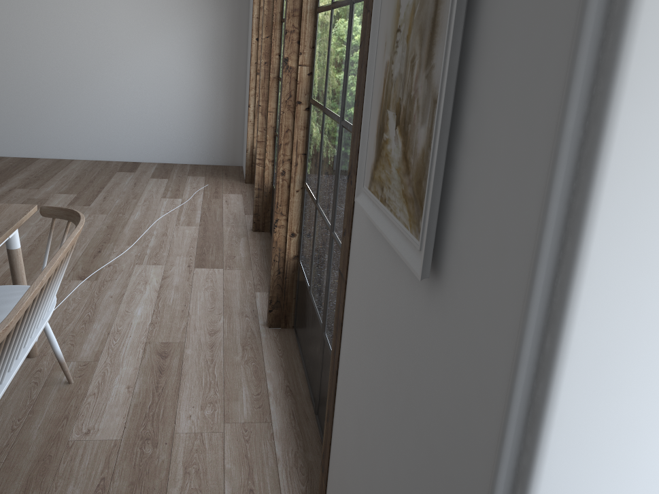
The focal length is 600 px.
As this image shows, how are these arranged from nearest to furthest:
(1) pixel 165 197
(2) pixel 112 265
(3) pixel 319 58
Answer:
(3) pixel 319 58 → (2) pixel 112 265 → (1) pixel 165 197

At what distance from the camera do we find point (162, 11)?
6.81 meters

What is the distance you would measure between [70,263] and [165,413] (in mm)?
1914

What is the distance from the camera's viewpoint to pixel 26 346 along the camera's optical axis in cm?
208

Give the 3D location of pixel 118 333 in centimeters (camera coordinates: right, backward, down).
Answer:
(-112, -317, 46)

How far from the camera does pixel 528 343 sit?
0.60 meters

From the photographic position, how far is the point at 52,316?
10.8ft

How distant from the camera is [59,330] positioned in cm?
315

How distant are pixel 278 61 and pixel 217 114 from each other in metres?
2.88

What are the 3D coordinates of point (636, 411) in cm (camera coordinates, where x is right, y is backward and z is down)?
(30, -61, 16)

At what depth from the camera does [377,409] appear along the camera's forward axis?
1144 mm

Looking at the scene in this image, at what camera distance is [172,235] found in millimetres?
4761

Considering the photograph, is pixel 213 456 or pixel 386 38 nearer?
pixel 386 38

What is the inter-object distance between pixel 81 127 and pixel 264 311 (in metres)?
4.73

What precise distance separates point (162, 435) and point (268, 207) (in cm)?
279

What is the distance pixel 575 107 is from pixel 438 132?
0.88 feet

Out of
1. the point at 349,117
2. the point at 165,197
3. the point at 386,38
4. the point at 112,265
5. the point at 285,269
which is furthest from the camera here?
the point at 165,197

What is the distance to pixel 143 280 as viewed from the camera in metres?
3.86

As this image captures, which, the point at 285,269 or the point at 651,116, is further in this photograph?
the point at 285,269

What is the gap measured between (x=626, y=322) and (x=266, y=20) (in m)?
4.39

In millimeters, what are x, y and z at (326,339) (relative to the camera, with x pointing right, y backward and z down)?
(-14, -2429, 370)

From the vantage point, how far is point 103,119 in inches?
279

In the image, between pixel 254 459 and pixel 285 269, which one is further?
pixel 285 269
